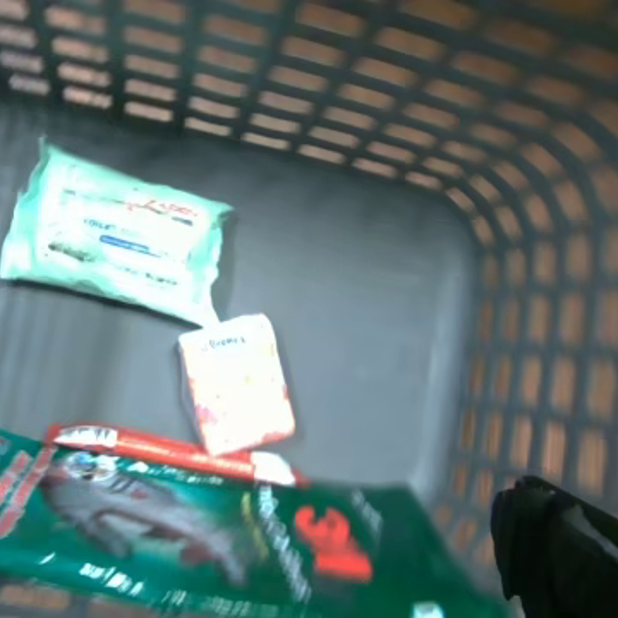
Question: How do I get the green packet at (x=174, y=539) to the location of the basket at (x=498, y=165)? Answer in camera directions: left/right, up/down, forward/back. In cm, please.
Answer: 17 cm to the right / 19 cm up / 6 cm forward.

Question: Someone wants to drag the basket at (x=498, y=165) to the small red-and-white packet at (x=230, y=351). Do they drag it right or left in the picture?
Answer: Left.

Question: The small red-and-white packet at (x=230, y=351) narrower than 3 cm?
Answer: No.

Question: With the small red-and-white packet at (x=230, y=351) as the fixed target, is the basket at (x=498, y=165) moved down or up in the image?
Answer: Down.

